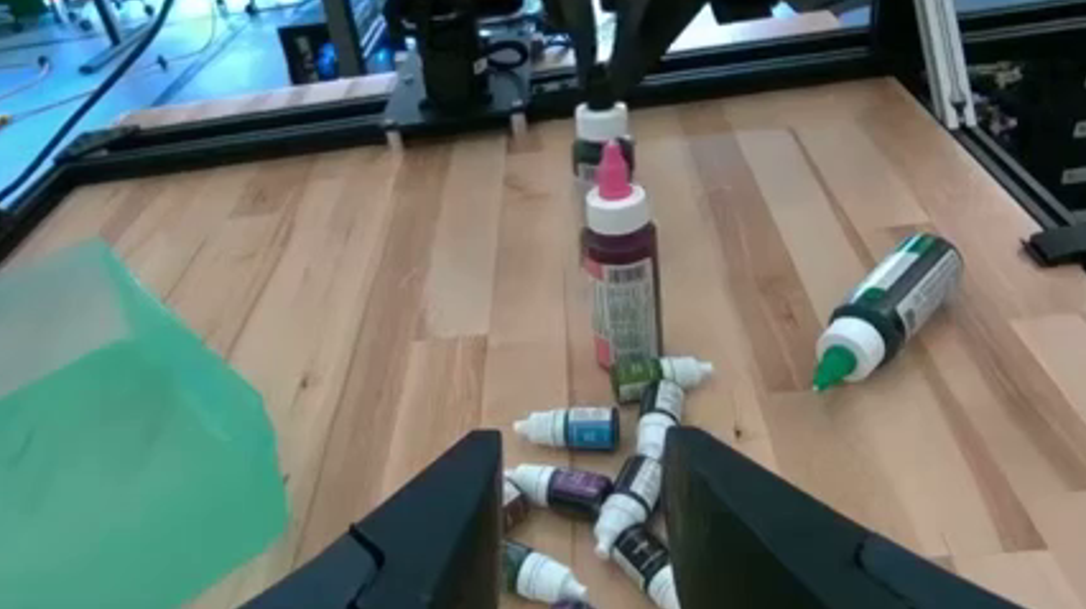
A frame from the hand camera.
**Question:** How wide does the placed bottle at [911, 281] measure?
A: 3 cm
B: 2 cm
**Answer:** A

